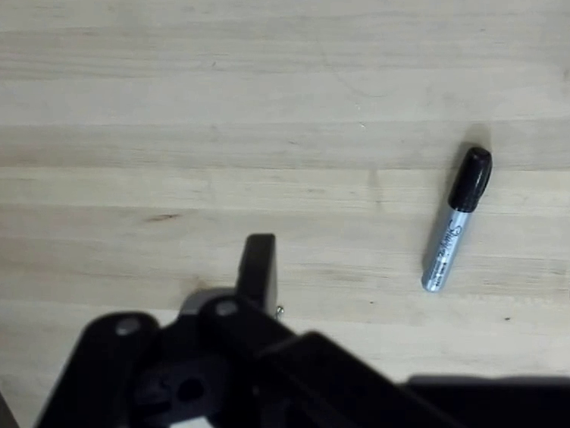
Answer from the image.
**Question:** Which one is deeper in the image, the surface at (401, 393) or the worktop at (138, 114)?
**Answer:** the worktop at (138, 114)

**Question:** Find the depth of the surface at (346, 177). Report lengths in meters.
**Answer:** ~0.468 meters

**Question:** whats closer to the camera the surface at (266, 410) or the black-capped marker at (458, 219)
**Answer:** the surface at (266, 410)

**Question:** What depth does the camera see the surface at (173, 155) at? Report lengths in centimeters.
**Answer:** ~50.2 centimeters

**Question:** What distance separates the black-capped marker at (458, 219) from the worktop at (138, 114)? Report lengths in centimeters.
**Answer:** ~28.5 centimeters

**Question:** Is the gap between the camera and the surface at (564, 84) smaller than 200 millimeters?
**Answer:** no

